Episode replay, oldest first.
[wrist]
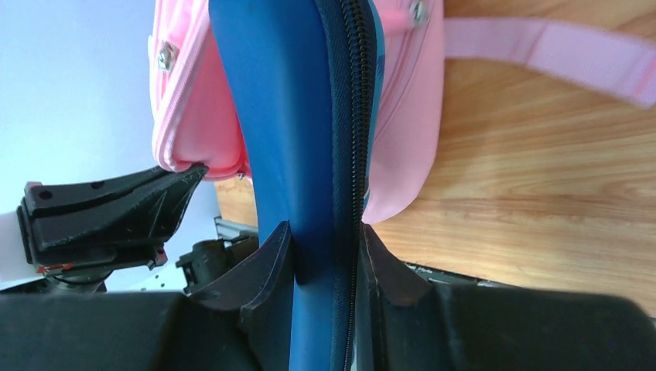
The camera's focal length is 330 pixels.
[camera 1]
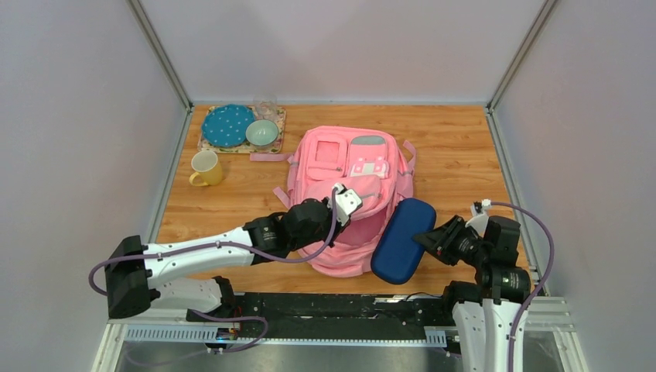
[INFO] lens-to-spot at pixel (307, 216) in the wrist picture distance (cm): 11.5
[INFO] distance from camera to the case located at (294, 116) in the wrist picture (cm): 10.5
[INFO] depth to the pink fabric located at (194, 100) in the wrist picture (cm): 23.6
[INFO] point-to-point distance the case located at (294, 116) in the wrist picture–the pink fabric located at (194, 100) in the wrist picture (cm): 15.9
